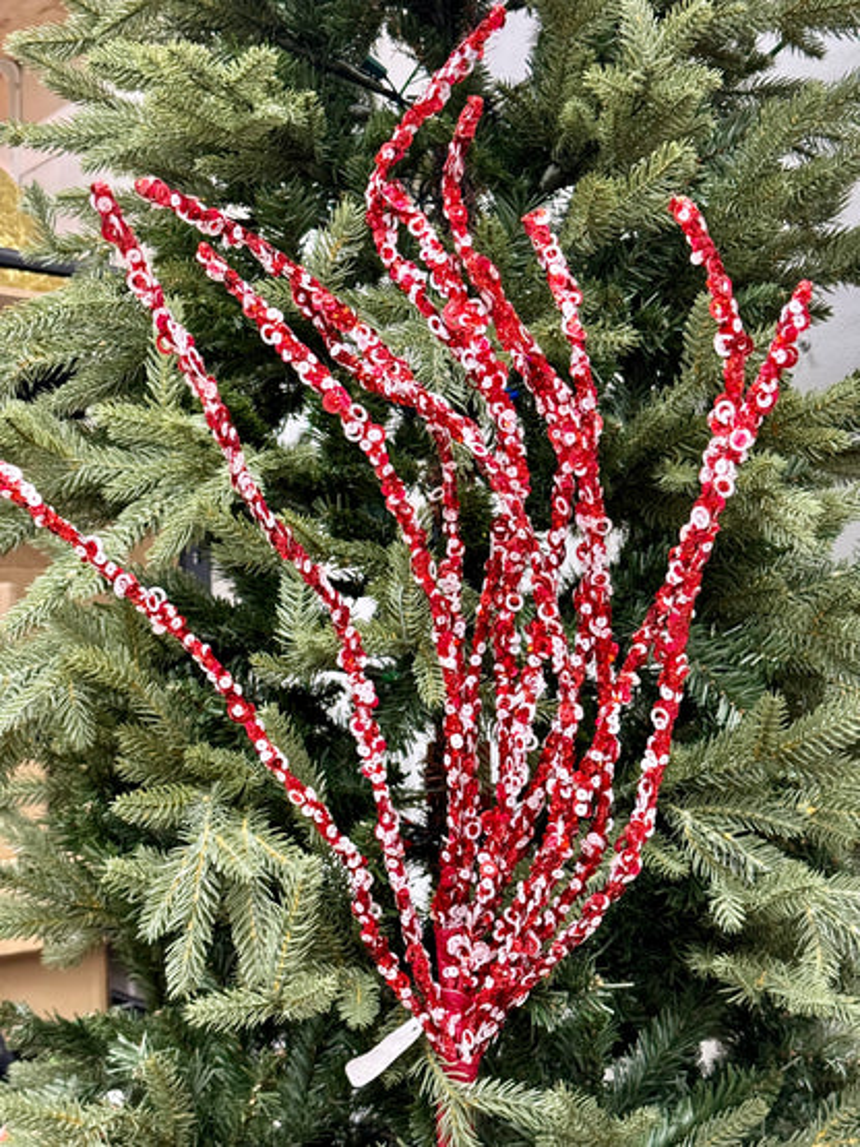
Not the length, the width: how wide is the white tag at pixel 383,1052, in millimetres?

13 millimetres

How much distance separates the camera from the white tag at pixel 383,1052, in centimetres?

93.5 centimetres

